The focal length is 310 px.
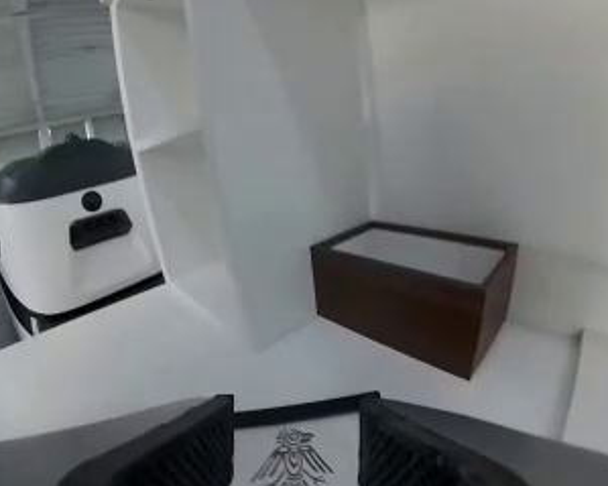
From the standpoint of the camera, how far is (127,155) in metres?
0.762

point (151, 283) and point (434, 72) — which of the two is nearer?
point (434, 72)

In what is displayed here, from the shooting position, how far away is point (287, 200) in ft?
1.076

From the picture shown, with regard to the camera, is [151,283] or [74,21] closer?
[151,283]

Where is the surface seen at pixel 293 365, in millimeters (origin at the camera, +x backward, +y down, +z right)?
(-309, 128, -11)

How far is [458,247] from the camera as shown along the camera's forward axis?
0.332 m

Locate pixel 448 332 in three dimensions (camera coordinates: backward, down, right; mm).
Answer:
(-254, 80, 129)

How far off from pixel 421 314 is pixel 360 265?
0.077m

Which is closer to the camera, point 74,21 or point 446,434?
point 446,434

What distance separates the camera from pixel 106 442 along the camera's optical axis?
5.5 cm

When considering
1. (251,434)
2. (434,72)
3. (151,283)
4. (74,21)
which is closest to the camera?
(251,434)

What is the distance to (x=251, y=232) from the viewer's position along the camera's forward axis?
304mm

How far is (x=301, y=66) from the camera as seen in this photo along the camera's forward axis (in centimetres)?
30.7

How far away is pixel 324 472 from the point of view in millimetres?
191

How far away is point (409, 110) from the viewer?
361mm

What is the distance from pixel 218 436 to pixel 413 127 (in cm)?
38.6

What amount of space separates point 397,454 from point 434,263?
28.5 centimetres

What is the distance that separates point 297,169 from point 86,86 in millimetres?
4627

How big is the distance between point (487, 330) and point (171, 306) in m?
0.428

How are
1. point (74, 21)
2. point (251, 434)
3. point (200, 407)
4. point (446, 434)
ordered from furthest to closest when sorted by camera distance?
point (74, 21)
point (251, 434)
point (200, 407)
point (446, 434)

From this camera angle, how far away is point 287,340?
351mm

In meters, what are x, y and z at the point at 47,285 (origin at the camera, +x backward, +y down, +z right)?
(-0.631, 0.105, -0.638)

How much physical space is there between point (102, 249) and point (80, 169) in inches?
8.38
